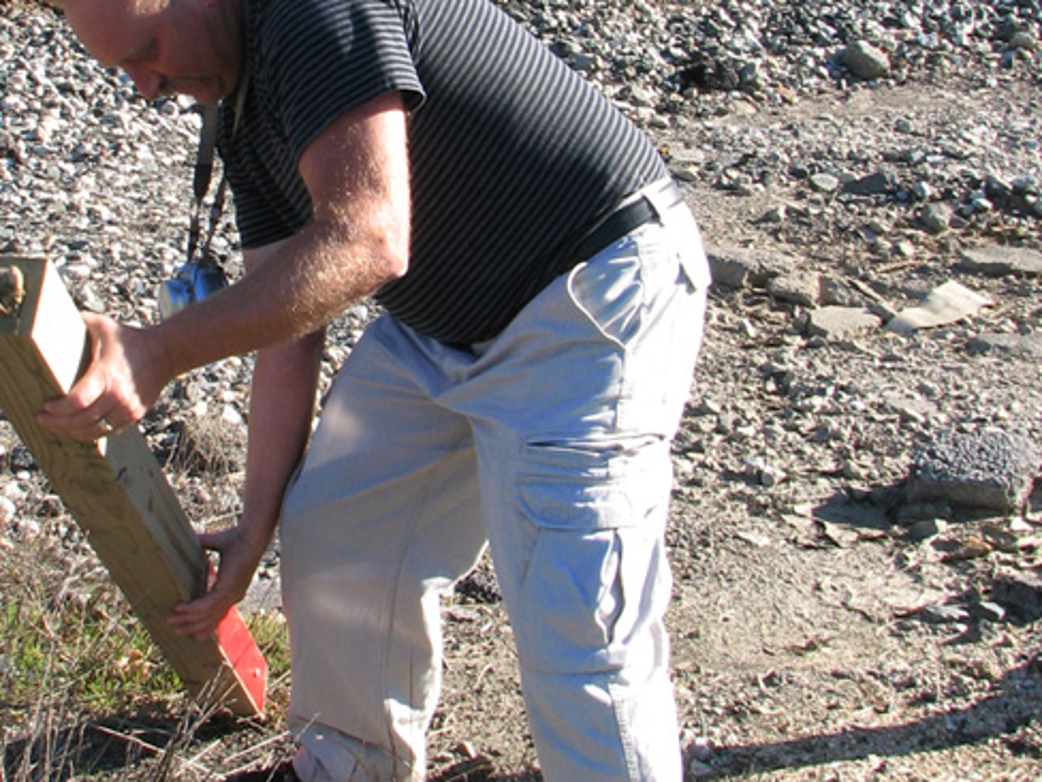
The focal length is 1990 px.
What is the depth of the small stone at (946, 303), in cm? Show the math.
Endpoints: (888, 327), (990, 297)
Physical span ~ 26.7 cm
Span in the image = sqrt((990 - 888)**2 + (327 - 297)**2) = 106 px
Depth = focal length * physical span / span in the image = 1990 * 26.7 / 106 = 501.3 cm
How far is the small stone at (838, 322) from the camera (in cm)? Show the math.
Endpoints: (806, 320), (880, 326)
Physical span ~ 18.5 cm
Span in the image = sqrt((880 - 806)**2 + (326 - 320)**2) = 74 px
Depth = focal length * physical span / span in the image = 1990 * 18.5 / 74 = 497.5 cm
